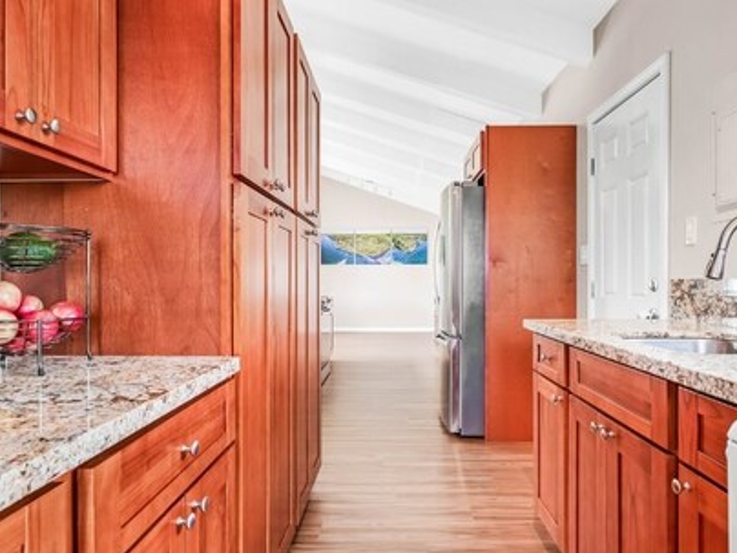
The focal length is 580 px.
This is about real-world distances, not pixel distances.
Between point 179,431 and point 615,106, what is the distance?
285 centimetres

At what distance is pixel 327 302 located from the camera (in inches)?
252

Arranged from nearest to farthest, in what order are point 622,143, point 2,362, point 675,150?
point 2,362 < point 675,150 < point 622,143

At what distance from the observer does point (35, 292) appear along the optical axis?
1398 millimetres

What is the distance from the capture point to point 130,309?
1.37 m

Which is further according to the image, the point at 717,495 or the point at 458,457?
the point at 458,457

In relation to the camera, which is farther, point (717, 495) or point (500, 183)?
point (500, 183)

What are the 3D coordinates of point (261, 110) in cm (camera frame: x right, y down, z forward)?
(-29, -45, 161)

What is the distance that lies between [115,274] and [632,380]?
1.23 metres

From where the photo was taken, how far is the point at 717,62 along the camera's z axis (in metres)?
2.11

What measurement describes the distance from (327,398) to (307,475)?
98.4 inches

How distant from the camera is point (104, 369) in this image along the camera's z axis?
1190mm

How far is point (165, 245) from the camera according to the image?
1364 millimetres

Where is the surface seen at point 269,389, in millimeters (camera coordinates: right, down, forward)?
(-282, 322, 1653)

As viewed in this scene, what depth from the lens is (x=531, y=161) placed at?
3.62 meters

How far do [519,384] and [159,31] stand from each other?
2925 mm

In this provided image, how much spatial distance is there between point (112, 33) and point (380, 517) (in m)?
2.03

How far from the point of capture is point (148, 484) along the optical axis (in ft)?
2.93

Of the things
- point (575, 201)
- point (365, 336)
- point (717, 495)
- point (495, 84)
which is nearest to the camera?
point (717, 495)

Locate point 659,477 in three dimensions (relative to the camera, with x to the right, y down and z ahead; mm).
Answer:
(611, 422, 1203)

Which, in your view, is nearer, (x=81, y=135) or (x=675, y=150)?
(x=81, y=135)

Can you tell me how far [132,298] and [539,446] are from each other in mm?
1595

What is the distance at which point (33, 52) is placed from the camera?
1.10 meters
